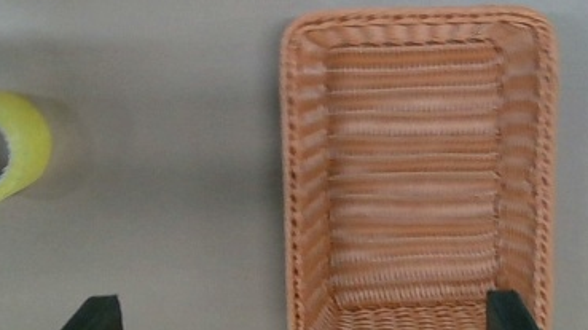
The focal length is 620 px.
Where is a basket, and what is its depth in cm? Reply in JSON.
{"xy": [418, 112], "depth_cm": 61.4}
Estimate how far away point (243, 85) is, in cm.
62.3
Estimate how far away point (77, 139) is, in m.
0.639
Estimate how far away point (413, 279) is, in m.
0.636
